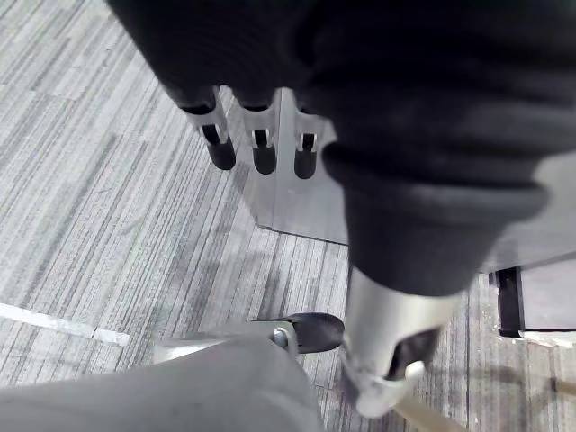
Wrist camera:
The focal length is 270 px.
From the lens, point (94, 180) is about 22 inches away.
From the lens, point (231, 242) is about 22 inches away.
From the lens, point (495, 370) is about 20 inches away.
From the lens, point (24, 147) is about 23 inches away.
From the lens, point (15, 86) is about 25 inches away.
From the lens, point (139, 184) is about 23 inches away.
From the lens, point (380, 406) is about 5 inches away.
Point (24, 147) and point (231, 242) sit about 19 inches from each other.
